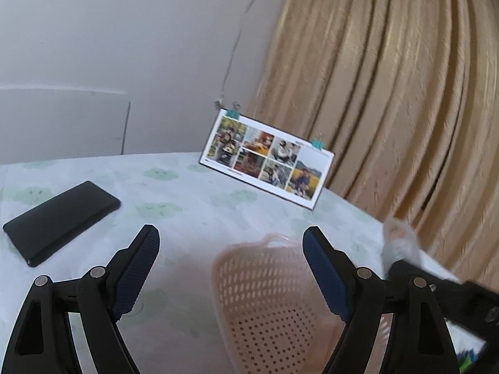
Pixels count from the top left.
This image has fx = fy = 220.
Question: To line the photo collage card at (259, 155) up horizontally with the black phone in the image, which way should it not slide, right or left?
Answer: right

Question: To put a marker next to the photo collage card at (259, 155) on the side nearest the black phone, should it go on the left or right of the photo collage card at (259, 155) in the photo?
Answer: left

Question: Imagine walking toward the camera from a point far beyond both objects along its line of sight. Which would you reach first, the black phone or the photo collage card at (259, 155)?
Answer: the photo collage card

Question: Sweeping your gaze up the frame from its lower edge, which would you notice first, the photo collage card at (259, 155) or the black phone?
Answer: the black phone

